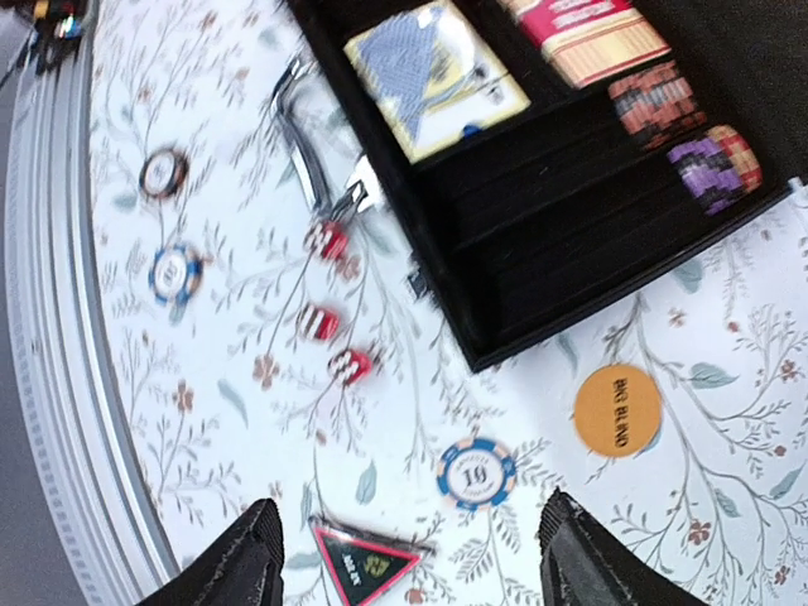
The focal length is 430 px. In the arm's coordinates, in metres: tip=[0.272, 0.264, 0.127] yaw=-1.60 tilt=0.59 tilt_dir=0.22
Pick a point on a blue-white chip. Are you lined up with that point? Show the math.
Blue-white chip: at (477, 467)
Where the gripper would land: (448, 433)
Error right in the picture ~ 0.016 m
Error up in the picture ~ -0.018 m
Picture right, in the arm's axes = (cos(yaw), sin(yaw)) = (cos(-1.60), sin(-1.60)) = (-0.029, -1.000)
Picture up, in the arm's axes = (-sin(yaw), cos(yaw)) = (1.000, -0.029)
Move = error right * picture right + error up * picture up = 0.016 * (-0.029, -1.000) + (-0.018) * (1.000, -0.029) = (-0.018, -0.015) m
Goal = tip + move = (0.272, 0.264) + (-0.018, -0.015) = (0.254, 0.249) m
Length of the move = sqrt((-0.018)**2 + (-0.015)**2) = 0.023 m
Lined up (within 0.02 m)? 0.023 >= 0.02, so no
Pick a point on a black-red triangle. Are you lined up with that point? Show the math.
Black-red triangle: at (366, 567)
Where the gripper would land: (448, 433)
Error right in the picture ~ -0.043 m
Error up in the picture ~ -0.075 m
Picture right, in the arm's axes = (cos(yaw), sin(yaw)) = (cos(-1.60), sin(-1.60)) = (-0.029, -1.000)
Picture up, in the arm's axes = (-sin(yaw), cos(yaw)) = (1.000, -0.029)
Move = error right * picture right + error up * picture up = -0.043 * (-0.029, -1.000) + (-0.075) * (1.000, -0.029) = (-0.074, 0.045) m
Goal = tip + move = (0.272, 0.264) + (-0.074, 0.045) = (0.198, 0.309) m
Length of the move = sqrt((-0.074)**2 + 0.045**2) = 0.087 m
Lined up (within 0.02 m)? 0.087 >= 0.02, so no
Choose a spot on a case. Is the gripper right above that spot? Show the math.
Case: at (539, 220)
Where the gripper would land: (448, 433)
Error right in the picture ~ 0.049 m
Error up in the picture ~ 0.101 m
Picture right, in the arm's axes = (cos(yaw), sin(yaw)) = (cos(-1.60), sin(-1.60)) = (-0.029, -1.000)
Picture up, in the arm's axes = (-sin(yaw), cos(yaw)) = (1.000, -0.029)
Move = error right * picture right + error up * picture up = 0.049 * (-0.029, -1.000) + 0.101 * (1.000, -0.029) = (0.100, -0.052) m
Goal = tip + move = (0.272, 0.264) + (0.100, -0.052) = (0.372, 0.212) m
Length of the move = sqrt(0.100**2 + (-0.052)**2) = 0.113 m
Lined up (within 0.02 m)? 0.113 >= 0.02, so no
